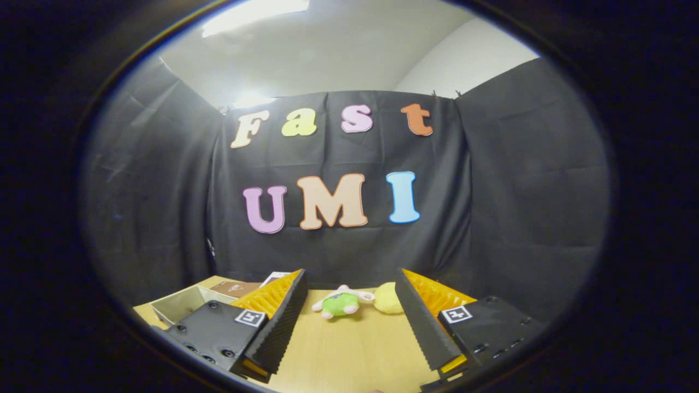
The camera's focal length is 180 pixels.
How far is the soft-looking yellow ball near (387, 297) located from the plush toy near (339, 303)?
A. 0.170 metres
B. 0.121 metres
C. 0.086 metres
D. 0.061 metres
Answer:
A
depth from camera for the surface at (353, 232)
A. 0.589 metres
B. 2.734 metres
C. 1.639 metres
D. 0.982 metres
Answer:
D
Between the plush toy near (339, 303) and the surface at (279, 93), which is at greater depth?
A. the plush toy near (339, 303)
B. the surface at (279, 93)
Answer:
B
